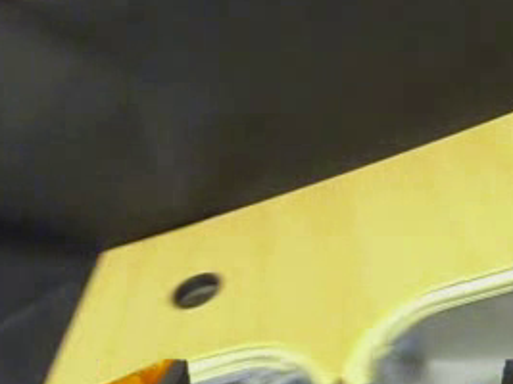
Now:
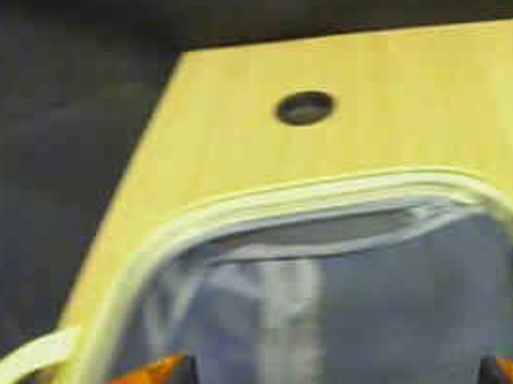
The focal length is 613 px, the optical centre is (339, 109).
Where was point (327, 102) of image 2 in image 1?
[216, 281]
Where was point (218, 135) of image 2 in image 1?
[125, 327]
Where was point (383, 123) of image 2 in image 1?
[261, 293]
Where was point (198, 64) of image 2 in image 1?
[113, 262]
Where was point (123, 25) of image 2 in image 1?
[43, 238]
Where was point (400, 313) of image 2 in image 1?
out of view
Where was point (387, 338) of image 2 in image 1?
out of view
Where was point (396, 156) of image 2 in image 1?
[274, 321]
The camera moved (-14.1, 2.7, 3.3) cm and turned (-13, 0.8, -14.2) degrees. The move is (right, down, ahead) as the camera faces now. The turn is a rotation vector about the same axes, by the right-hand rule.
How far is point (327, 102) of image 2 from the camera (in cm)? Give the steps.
Match in image 1: (216, 281)
Lens distortion: too large to triangulate
Depth by eye ≈ 55.6 cm
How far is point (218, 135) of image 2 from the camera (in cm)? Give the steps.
Match in image 1: (125, 327)
Lens distortion: too large to triangulate
Depth by eye ≈ 53.4 cm
